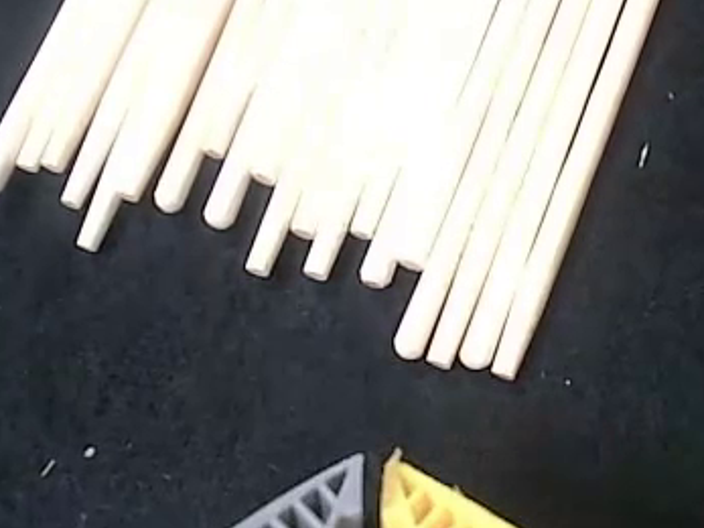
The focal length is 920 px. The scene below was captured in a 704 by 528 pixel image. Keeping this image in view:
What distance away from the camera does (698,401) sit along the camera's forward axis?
0.15 meters

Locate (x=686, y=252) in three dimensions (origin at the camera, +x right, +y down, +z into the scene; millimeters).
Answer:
(58, -2, 158)

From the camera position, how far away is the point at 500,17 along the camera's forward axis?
0.588 ft

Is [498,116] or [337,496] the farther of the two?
[498,116]

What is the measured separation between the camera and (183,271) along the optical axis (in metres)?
0.17

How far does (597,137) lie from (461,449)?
6.2 centimetres

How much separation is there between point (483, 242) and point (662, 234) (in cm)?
3.1

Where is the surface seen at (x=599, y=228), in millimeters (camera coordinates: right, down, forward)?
(44, -6, 163)

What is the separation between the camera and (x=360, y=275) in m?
0.17

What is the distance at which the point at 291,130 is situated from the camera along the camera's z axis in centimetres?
17.9

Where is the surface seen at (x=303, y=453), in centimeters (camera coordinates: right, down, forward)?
(-0.8, 3.3, 15.9)

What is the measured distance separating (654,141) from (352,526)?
9.1 centimetres

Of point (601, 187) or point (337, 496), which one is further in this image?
point (601, 187)

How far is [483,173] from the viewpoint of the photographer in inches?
6.64

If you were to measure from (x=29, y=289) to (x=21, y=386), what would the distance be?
0.02m

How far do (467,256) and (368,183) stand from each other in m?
0.02

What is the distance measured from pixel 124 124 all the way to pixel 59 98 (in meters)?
0.01

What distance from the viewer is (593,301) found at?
158 mm

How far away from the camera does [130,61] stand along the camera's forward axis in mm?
191

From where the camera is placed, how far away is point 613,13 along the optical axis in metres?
0.17
